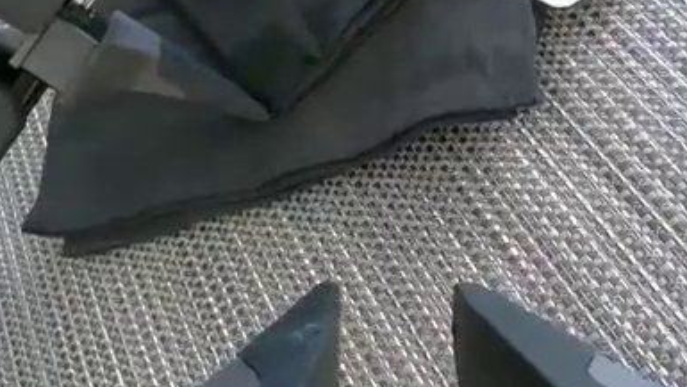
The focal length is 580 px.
(1) Range to the spot at pixel (200, 172), in centimeters? Roughly is fine. Say it as you would aloud.
Solution: twenty-six centimetres
(2) I'm trying to tell which is farther from the camera, the spot at pixel (534, 197) or the spot at pixel (248, 90).
Solution: the spot at pixel (248, 90)
(3) Estimate how far the spot at pixel (248, 90) lies from the spot at pixel (534, 197) in the physical scene. In centimeters, please. Roughly is fine. Say it as you would aloud.
Solution: thirteen centimetres
(4) From this vantage point, how far off is the spot at pixel (216, 321), in centimeters? Roughly is fine. Say it as you would aloud.
Solution: twenty-three centimetres
(5) Report the point-to-point distance between the spot at pixel (165, 16) and the spot at pixel (200, 172). In centimeters, please. Roughly is fine. Say it as you would aloud.
Solution: eight centimetres
